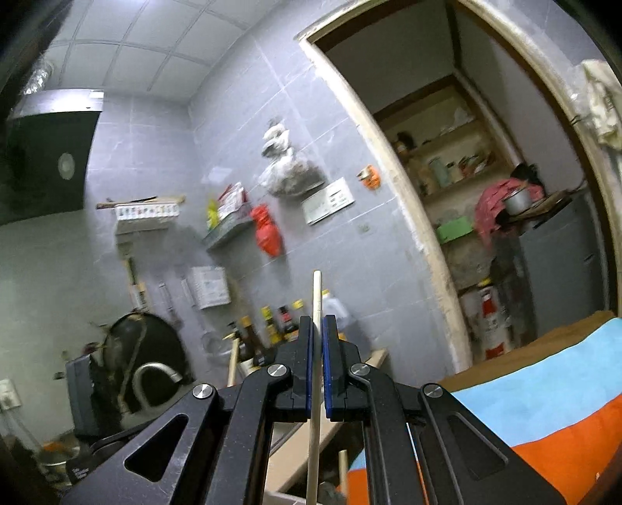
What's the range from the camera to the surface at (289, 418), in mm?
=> 64
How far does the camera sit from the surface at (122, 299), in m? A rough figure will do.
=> 0.60
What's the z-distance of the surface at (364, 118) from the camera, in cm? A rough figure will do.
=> 63
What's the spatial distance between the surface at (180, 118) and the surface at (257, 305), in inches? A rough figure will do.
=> 45
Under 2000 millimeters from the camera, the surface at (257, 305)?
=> Yes
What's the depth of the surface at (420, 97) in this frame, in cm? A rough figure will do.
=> 146
